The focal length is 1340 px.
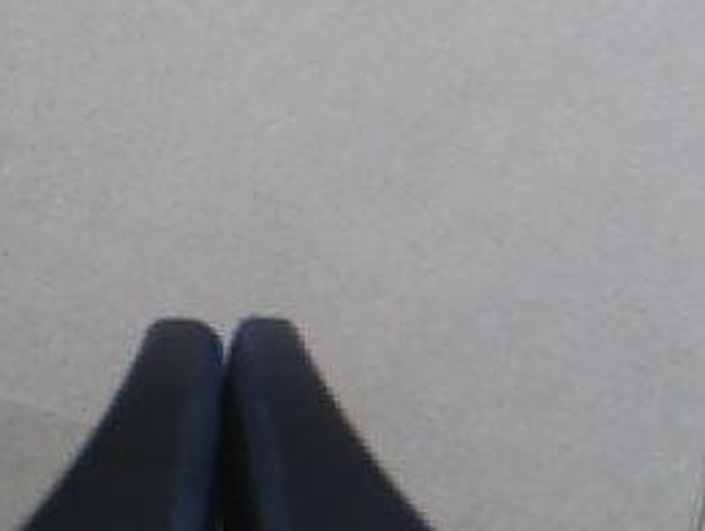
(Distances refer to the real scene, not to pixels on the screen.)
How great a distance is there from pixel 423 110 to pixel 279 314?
2.10 inches

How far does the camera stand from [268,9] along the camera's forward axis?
11.52 inches

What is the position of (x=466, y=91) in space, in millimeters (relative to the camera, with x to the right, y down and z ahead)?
(25, -37, 291)

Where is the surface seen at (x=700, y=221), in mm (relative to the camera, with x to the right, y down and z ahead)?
(71, -10, 287)

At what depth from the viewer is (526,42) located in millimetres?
291

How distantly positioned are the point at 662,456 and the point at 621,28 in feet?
0.286

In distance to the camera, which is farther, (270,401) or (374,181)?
(374,181)

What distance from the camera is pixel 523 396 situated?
284 mm

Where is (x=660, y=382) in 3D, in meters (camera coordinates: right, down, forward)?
(0.060, 0.022, 0.284)

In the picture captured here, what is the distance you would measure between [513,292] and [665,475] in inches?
1.75

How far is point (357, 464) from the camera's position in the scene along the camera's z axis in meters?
0.096

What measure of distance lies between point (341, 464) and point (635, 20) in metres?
0.215

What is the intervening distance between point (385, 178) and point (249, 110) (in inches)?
1.29

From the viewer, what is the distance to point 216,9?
293mm

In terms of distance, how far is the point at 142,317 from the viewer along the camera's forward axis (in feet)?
0.941

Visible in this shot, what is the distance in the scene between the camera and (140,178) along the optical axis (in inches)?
11.40

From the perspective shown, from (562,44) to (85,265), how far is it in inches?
4.44

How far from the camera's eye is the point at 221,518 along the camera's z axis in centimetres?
10.5

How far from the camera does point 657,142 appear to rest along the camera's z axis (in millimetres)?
289

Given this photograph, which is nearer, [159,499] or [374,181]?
[159,499]
